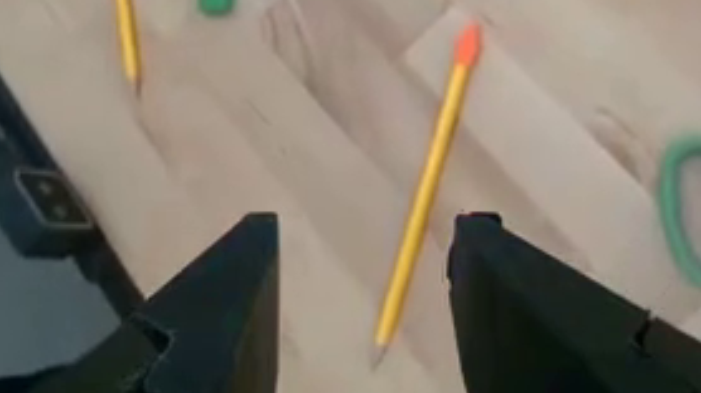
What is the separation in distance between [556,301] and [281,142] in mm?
383

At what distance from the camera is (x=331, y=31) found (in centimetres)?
45.7

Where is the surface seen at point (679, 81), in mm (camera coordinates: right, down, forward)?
(157, -56, 399)

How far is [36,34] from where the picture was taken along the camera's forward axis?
0.520 m

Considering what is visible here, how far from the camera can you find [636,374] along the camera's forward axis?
2.69 inches

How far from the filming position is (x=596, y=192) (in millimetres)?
406

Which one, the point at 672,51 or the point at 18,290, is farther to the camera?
the point at 18,290

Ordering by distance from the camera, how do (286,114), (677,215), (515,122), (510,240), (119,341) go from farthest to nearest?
(286,114)
(515,122)
(677,215)
(510,240)
(119,341)

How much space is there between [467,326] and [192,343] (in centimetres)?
4.2

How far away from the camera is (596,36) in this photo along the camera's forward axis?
413mm

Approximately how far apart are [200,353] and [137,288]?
1.390ft

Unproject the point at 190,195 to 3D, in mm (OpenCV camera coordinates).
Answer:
(-93, -1, 472)

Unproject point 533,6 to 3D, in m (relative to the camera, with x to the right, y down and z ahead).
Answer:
(0.094, -0.099, 0.424)

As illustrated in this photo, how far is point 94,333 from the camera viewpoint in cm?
141.9

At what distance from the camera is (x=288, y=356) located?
1.455 feet

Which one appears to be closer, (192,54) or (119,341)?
(119,341)

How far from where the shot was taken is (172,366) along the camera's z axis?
0.216ft

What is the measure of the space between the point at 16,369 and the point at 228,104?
1175 mm

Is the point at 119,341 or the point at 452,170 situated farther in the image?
the point at 452,170

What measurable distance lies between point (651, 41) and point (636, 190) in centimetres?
7.4

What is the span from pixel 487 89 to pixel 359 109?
70 millimetres

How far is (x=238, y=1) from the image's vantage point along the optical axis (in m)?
0.477

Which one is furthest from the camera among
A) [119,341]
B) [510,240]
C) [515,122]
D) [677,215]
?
[515,122]
